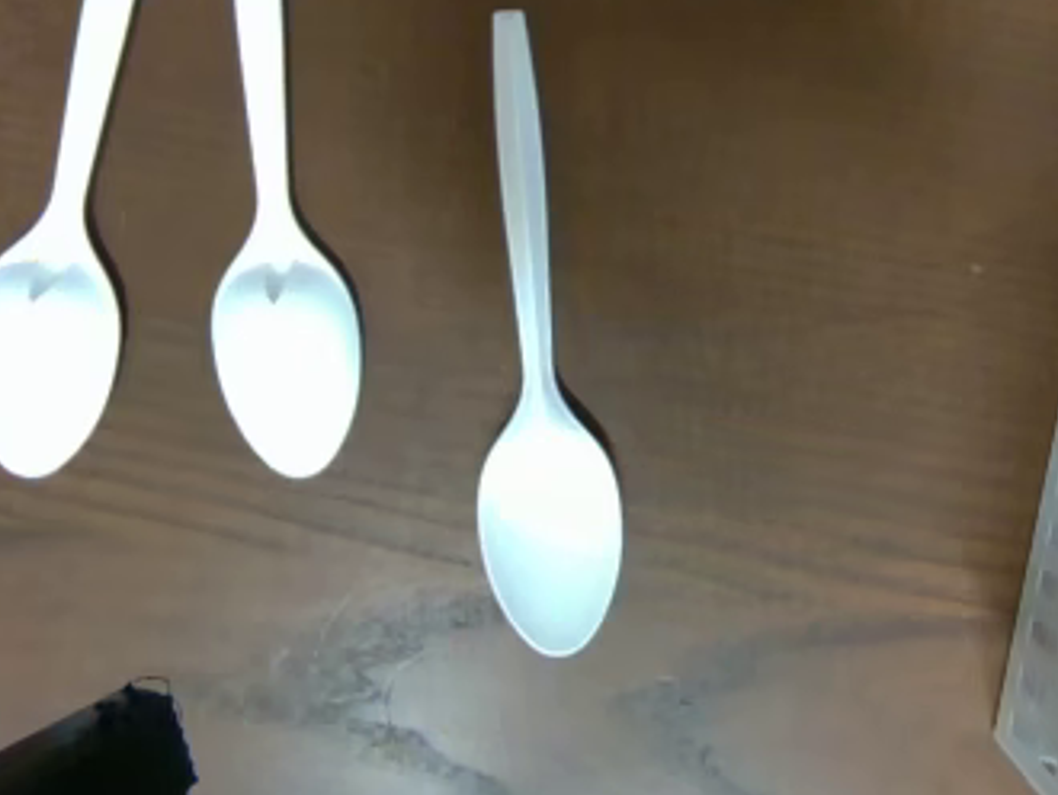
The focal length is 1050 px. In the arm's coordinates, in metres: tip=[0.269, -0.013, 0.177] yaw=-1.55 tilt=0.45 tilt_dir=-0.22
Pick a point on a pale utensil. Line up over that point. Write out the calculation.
Pale utensil: pixel (549, 520)
Where the gripper would land: (578, 492)
Offset right in the image ≈ -0.008 m
Offset up in the image ≈ -0.008 m
Image right, in the arm's axes = (cos(yaw), sin(yaw)) = (cos(-1.55), sin(-1.55)) = (0.021, -1.000)
Image up, in the arm's axes = (-sin(yaw), cos(yaw)) = (1.000, 0.021)
Move = offset right · image right + offset up · image up = -0.008 · (0.021, -1.000) + (-0.008) · (1.000, 0.021) = (-0.008, 0.008) m
Target = tip + move = (0.269, -0.013) + (-0.008, 0.008) = (0.261, -0.005) m
Length of the move = √((-0.008)² + 0.008²) = 0.011 m
Lined up before the move (within 0.02 m)? 0.011 < 0.02, so yes
